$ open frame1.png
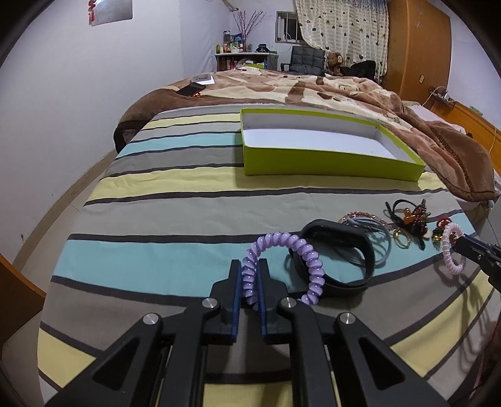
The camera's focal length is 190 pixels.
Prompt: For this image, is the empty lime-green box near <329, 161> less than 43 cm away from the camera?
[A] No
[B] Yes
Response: B

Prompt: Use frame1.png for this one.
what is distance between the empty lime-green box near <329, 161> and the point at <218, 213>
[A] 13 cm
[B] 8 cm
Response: A

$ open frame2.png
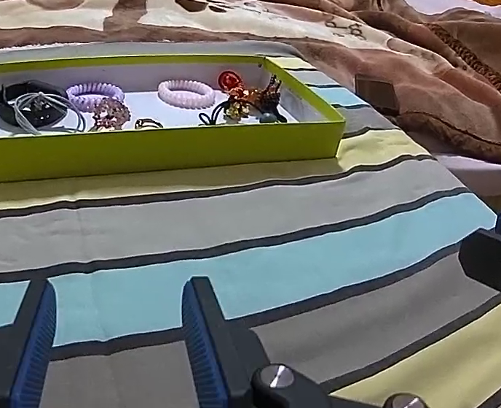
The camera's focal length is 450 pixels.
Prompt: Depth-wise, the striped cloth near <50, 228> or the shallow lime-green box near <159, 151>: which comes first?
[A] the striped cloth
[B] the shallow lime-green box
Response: A

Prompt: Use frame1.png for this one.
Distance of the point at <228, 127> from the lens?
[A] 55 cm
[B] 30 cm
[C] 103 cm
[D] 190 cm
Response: B

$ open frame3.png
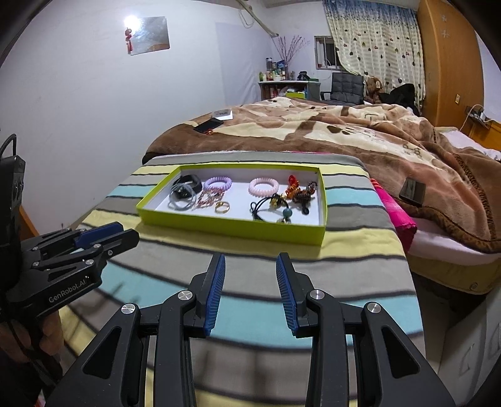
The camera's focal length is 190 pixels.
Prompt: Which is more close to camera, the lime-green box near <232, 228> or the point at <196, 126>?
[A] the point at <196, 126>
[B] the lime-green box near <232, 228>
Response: B

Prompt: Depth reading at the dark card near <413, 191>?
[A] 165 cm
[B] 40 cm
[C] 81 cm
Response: B

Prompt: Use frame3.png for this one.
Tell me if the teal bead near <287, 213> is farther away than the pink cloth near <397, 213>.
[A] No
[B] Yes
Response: A

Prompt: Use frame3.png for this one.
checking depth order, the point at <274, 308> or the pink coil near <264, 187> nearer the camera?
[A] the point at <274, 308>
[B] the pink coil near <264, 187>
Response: A

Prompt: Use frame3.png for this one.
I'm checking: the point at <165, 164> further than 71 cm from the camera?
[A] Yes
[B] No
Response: B

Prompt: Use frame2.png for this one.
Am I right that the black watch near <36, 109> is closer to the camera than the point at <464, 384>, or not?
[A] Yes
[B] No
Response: B

